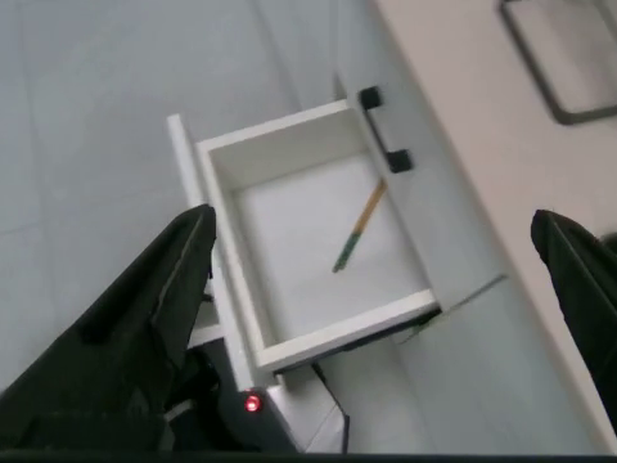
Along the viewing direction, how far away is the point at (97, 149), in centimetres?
125.1 centimetres.

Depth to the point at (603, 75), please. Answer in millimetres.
295 millimetres.

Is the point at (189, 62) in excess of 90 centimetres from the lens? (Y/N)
Y.

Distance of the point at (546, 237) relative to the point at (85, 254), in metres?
1.227 metres.

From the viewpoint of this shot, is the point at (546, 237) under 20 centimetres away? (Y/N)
Y.

